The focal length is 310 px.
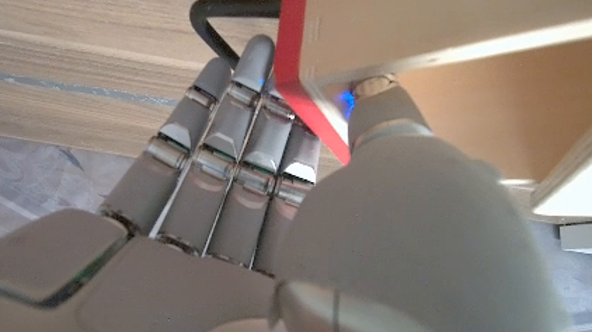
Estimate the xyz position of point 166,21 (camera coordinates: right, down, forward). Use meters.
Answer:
(-0.098, -0.100, 0.226)

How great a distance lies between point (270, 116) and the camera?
12.4cm

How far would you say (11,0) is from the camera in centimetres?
20.8

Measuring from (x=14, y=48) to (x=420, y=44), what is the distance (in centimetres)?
35.3

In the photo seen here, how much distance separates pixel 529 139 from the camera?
181 mm

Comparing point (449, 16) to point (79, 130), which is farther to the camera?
point (79, 130)

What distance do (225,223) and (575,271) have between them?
0.853 m

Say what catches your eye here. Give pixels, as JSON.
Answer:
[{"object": "black handle", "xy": [220, 13]}]

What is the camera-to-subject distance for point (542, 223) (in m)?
0.727

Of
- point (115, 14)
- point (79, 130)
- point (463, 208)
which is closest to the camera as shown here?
point (463, 208)

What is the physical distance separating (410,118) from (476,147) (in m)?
0.118

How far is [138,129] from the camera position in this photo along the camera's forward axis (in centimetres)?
42.5

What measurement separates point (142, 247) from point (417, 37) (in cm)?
7.7

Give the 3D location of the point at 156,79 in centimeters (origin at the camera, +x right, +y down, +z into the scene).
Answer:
(-14.1, -8.1, 29.9)

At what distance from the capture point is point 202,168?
0.103 meters

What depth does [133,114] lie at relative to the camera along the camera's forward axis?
377mm

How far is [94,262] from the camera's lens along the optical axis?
0.194 ft

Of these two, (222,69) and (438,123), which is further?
(438,123)
